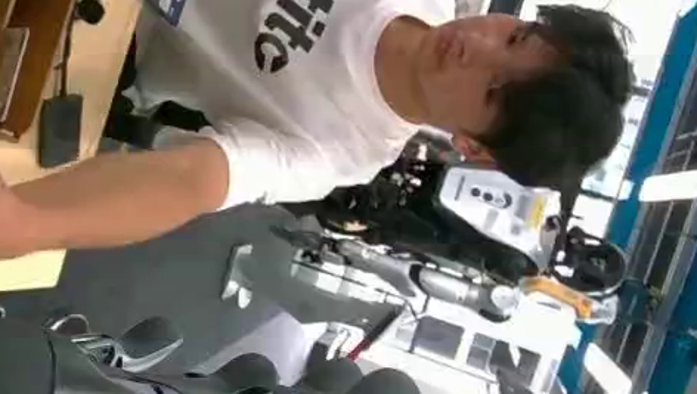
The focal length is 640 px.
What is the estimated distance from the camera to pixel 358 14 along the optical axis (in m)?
0.819

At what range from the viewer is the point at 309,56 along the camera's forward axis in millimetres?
827

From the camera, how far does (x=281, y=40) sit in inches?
32.61

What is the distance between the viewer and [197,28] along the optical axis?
85.4 cm

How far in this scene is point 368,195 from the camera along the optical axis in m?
2.231

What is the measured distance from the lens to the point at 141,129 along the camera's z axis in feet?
3.464

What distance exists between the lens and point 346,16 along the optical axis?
81.9 cm
